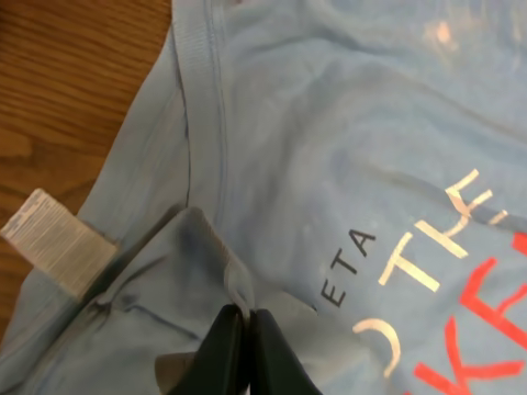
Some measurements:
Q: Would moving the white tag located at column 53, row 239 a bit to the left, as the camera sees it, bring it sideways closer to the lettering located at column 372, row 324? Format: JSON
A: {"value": "no"}
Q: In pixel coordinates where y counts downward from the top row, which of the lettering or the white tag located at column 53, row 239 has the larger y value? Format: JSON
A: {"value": "the lettering"}
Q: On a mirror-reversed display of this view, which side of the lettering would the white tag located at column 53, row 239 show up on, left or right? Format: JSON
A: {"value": "right"}
